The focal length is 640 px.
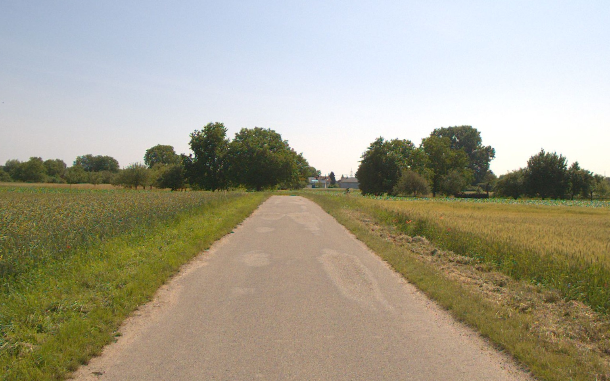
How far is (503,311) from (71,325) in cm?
461

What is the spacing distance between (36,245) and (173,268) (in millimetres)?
2443

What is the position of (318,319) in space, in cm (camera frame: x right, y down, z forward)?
(15, 139, 728)

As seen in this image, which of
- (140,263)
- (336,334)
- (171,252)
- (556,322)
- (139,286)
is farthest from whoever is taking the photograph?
(171,252)

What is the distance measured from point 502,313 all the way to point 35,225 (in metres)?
7.84

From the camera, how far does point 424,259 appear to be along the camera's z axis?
492 inches

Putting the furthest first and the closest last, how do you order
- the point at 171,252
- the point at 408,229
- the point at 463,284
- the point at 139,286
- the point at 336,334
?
the point at 408,229 → the point at 171,252 → the point at 463,284 → the point at 139,286 → the point at 336,334

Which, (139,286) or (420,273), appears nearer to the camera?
(139,286)

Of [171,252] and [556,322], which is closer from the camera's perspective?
[556,322]

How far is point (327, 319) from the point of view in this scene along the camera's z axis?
7294 millimetres

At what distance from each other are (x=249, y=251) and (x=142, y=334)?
747 cm

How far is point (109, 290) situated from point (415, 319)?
4030mm

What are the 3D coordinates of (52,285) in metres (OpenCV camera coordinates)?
(-3.27, 1.17, 8.24)

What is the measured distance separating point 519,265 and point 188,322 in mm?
5986

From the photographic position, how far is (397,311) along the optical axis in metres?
7.91

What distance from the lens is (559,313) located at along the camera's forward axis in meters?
7.62

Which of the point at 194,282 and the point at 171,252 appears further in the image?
the point at 171,252

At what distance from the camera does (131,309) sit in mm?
7378

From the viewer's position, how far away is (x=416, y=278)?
402 inches

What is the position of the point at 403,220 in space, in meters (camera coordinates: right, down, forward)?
(3.21, 0.93, 20.83)

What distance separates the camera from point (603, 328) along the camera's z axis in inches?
262

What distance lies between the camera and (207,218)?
73.6ft

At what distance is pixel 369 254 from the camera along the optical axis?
46.6 ft
